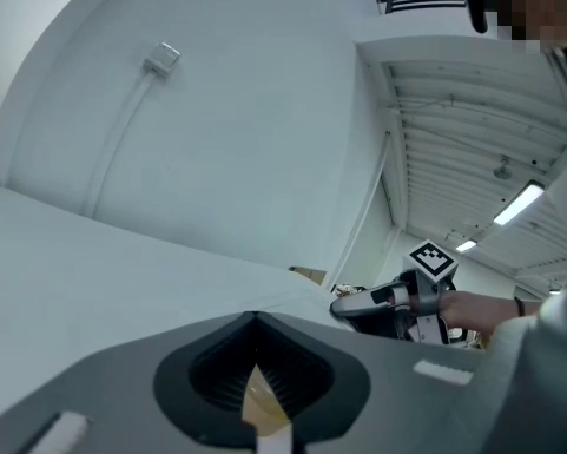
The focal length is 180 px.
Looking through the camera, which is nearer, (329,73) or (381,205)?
(329,73)

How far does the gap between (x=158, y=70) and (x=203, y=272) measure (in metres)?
0.615

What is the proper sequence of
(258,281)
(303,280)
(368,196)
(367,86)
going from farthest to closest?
(368,196) > (367,86) > (303,280) > (258,281)

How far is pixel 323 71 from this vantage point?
831mm

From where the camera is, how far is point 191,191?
563 millimetres

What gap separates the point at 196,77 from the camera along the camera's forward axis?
432 mm

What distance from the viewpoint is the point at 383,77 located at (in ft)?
4.040

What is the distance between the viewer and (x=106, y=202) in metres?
0.368

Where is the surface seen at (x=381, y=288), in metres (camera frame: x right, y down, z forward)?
(0.138, 0.085, 0.233)

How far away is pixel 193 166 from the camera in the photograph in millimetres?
541

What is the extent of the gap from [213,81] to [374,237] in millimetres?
3503

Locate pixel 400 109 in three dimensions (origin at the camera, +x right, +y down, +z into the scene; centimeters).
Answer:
(134.9, -128.8, 164.2)

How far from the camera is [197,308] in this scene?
0.287 meters

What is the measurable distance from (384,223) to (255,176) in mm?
3819

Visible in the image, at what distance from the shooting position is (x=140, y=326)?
0.182 m

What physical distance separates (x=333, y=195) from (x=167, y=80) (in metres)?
1.179

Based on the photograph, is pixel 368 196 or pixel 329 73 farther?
pixel 368 196

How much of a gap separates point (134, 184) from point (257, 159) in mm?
485

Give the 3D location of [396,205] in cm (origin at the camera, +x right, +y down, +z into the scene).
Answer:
(244.3, -44.1, 359.8)

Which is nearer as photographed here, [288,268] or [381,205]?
[288,268]

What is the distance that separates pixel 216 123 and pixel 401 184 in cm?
317.6

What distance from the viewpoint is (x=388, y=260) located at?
14.229 feet

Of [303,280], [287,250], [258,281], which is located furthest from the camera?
[287,250]
